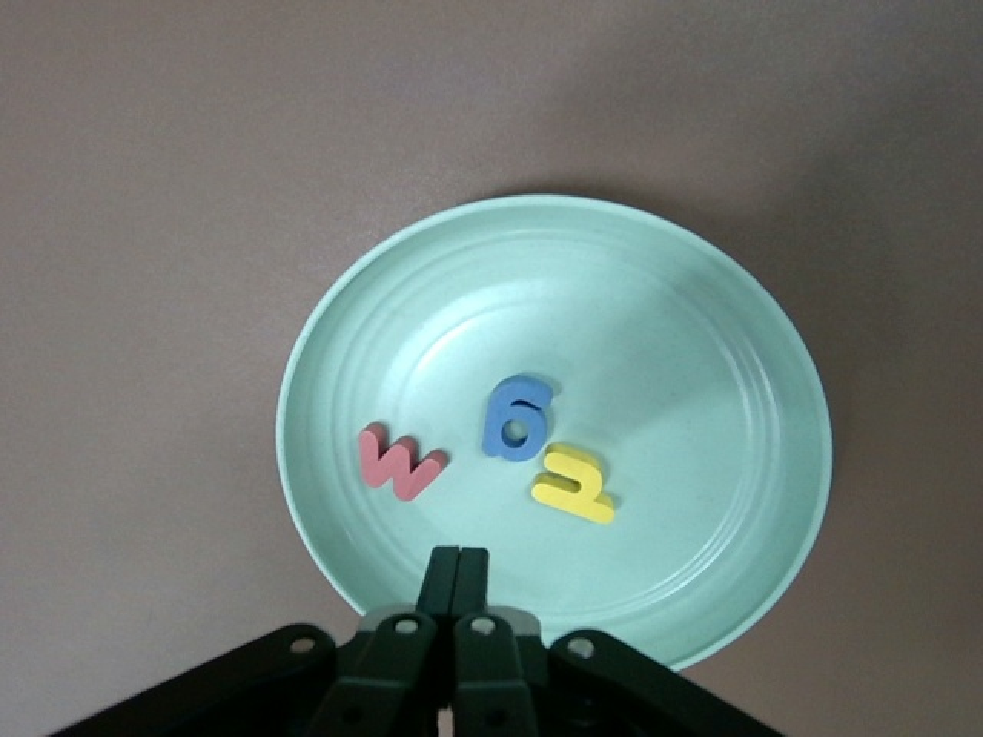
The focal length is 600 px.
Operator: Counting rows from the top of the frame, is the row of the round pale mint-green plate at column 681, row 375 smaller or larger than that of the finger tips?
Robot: Smaller.
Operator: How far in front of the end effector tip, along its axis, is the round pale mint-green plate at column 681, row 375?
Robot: 5.9 centimeters.
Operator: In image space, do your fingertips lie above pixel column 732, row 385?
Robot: No.
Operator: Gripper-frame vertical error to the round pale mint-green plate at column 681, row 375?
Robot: Up: 5.7 centimeters.
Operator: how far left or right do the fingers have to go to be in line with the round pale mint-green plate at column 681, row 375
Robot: Right: 7.8 centimeters.
